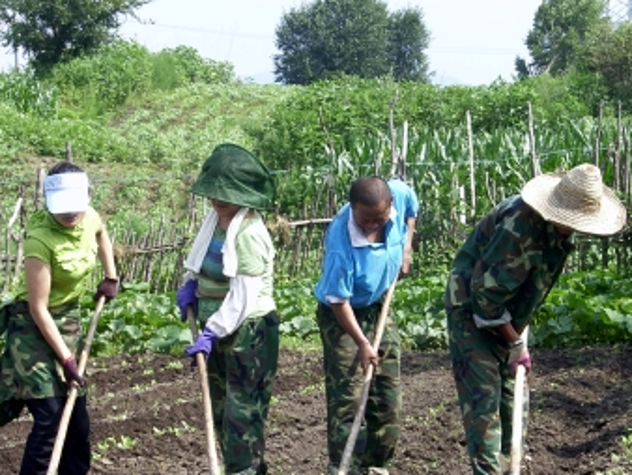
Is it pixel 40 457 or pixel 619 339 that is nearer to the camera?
pixel 40 457

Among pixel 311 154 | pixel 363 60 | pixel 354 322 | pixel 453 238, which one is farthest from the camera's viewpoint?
pixel 363 60

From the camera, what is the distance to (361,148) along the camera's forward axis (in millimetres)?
20578

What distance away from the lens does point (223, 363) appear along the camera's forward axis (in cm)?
616

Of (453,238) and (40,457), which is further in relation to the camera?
(453,238)

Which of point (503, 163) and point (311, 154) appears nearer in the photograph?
point (503, 163)

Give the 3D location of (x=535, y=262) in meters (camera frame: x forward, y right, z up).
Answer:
(5.59, 0.98, -0.11)

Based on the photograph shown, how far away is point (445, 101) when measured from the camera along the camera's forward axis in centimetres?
2560

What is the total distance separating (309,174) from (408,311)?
7.08 metres

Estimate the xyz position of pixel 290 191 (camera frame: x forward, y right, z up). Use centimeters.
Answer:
(1970, -39, 71)

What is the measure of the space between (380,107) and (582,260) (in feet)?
37.7

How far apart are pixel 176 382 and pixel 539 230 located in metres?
5.25

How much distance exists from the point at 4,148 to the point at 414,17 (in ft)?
121

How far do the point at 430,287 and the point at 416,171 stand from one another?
377cm

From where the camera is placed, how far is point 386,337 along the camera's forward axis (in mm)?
6393

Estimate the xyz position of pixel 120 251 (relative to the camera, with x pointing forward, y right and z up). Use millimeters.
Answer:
(13914, -2118, -152)

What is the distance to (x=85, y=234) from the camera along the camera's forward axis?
6058 millimetres

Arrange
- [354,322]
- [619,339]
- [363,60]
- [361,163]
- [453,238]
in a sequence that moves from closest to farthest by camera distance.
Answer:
[354,322]
[619,339]
[453,238]
[361,163]
[363,60]

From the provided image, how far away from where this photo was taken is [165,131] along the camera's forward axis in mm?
28031

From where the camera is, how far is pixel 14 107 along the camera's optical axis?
2949cm

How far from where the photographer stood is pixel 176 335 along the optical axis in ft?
38.5

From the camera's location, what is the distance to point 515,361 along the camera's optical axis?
5.81 m

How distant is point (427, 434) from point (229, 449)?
2.16 metres
